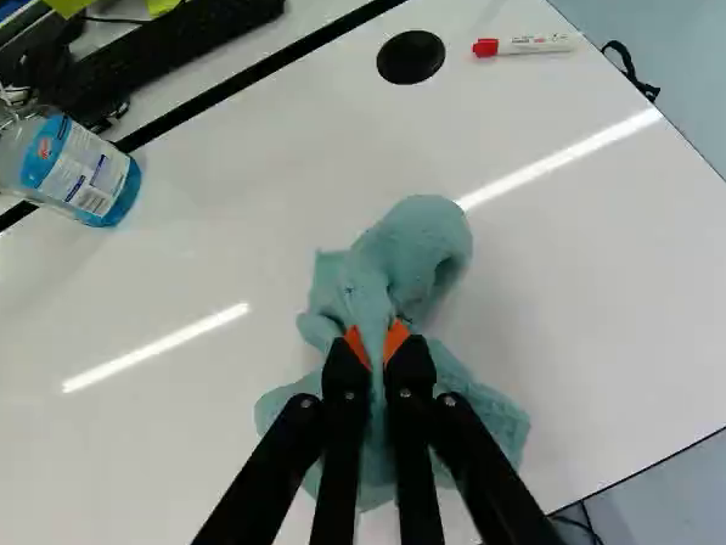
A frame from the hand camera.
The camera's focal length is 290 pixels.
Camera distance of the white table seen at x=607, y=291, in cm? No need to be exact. 26
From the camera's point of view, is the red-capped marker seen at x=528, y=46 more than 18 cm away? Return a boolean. true
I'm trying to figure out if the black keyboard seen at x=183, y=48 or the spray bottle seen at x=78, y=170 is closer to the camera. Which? spray bottle
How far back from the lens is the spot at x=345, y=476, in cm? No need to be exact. 9
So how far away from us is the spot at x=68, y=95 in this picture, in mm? 461
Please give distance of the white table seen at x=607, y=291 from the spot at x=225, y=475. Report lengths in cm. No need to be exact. 41
